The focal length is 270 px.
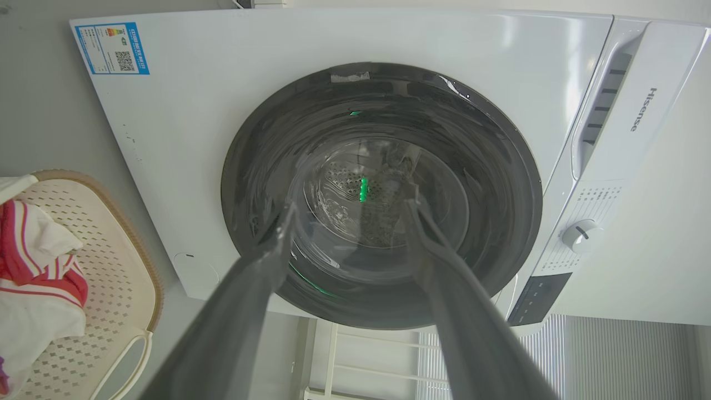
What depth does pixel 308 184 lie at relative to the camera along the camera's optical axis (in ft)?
1.542

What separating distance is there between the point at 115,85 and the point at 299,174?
1.064ft

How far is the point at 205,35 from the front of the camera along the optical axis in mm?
355

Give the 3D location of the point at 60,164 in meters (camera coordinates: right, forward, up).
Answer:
(-0.453, 0.394, 0.041)

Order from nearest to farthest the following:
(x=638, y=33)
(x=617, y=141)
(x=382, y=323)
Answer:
1. (x=638, y=33)
2. (x=617, y=141)
3. (x=382, y=323)

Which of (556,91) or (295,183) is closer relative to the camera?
(556,91)

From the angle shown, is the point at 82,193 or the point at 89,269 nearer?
the point at 82,193

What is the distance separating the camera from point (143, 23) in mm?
360

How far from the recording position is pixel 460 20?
305 mm

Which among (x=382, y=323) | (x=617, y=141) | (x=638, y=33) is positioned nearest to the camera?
(x=638, y=33)

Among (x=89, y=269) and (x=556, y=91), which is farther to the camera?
(x=89, y=269)

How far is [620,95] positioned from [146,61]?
2.121 ft

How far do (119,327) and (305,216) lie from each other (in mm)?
341

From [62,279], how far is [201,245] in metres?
0.218

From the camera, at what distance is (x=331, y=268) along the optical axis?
1.744 feet

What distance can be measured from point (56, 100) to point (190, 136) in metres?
0.199

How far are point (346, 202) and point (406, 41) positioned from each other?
28.0cm

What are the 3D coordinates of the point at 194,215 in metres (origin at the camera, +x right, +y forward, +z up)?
(-0.308, 0.517, -0.048)

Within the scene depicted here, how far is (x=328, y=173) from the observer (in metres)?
0.471

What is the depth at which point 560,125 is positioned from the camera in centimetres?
34.7

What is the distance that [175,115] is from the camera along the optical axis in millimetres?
421

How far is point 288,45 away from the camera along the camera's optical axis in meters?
0.344

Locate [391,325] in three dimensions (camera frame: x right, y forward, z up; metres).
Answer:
(0.073, 0.527, -0.263)
